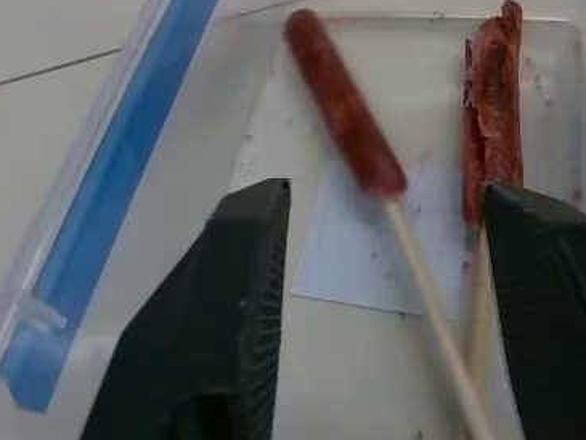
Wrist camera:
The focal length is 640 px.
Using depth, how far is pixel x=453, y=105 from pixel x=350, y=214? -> roughly 5 cm
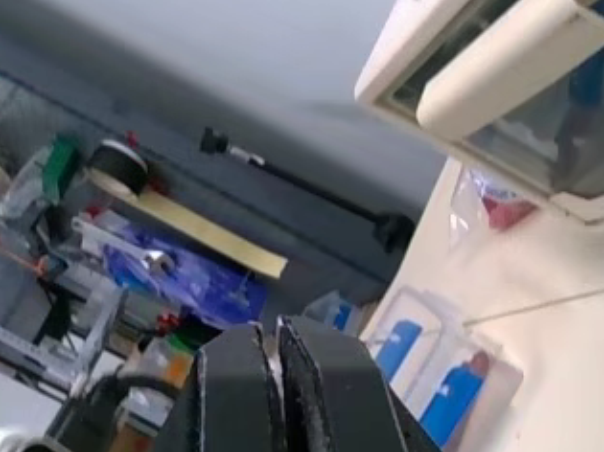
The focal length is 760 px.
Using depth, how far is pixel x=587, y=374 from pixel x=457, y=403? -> roughly 8 cm
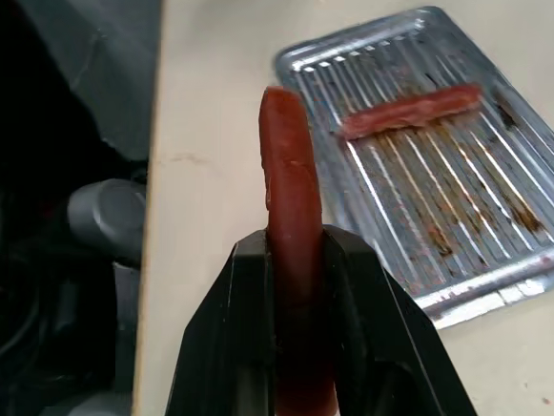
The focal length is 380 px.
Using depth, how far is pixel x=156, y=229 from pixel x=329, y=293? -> roughly 22 cm
